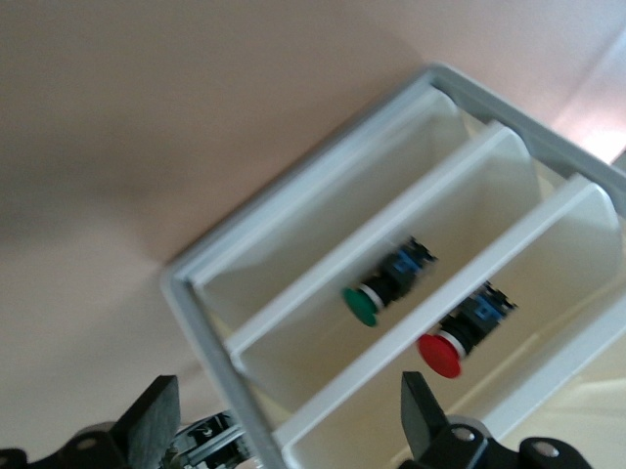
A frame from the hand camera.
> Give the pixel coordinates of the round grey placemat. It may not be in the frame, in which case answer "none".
none
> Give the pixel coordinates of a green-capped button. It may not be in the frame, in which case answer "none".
364,302
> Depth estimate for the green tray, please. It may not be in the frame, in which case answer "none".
none
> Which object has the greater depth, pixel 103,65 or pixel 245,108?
Pixel 245,108.
